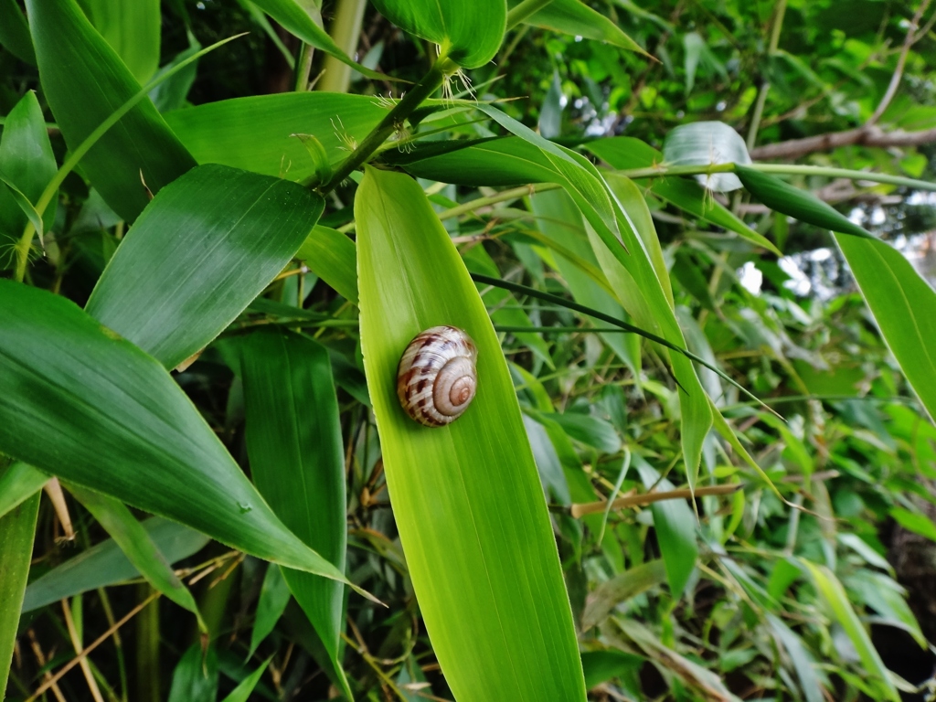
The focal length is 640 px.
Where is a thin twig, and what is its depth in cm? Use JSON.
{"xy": [653, 498], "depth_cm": 22.7}
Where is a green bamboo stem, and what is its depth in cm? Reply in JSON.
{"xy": [392, 121], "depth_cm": 11.0}
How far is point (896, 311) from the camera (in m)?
0.148
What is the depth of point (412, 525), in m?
0.115
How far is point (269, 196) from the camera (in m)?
0.121
